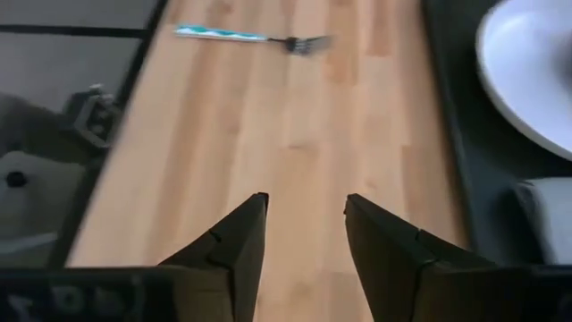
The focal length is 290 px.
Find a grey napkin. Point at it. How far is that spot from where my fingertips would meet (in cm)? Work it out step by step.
Where the fingertips would meet: at (312, 210), depth ≈ 10.9 cm
Grey napkin: at (542, 193), depth ≈ 26.2 cm
Forward = object depth - fingertip depth = 26.2 - 10.9 = 15.3 cm
Right of the fingertips ≈ 22.4 cm
Down from the fingertips ≈ 1.1 cm
Distance = sqrt(forward^2 + right^2 + down^2) = sqrt(15.3^2 + 22.4^2 + 1.1^2) = 27.1 cm
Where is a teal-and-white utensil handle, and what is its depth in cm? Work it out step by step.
Pixel: (188, 30)
Edges: (175, 29), (266, 37)
Span in the image = sqrt((266 - 175)^2 + (37 - 29)^2) = 91 px
True span ≈ 12.7 cm
Distance from the camera = focal length * true span / span in the image = 290 * 12.7 / 91 = 40.5 cm
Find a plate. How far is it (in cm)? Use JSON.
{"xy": [525, 28], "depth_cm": 36.1}
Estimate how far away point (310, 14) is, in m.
0.40
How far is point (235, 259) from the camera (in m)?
0.06
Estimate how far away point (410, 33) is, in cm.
38.3
